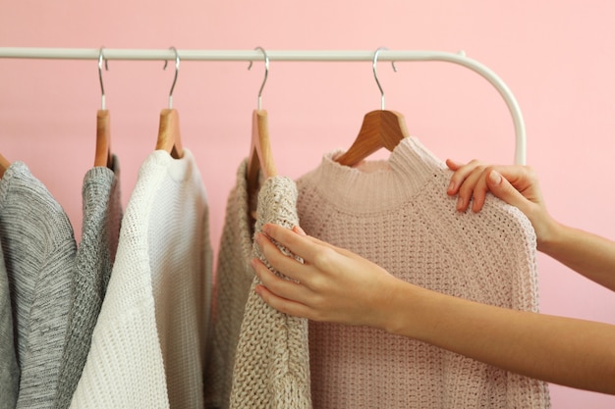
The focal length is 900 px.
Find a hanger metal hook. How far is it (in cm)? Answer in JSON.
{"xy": [265, 76], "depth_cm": 104.3}
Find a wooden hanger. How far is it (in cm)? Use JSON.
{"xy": [259, 147], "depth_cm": 101.7}
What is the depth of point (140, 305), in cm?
87.7
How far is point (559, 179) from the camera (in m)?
1.34
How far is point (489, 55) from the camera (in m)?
1.32
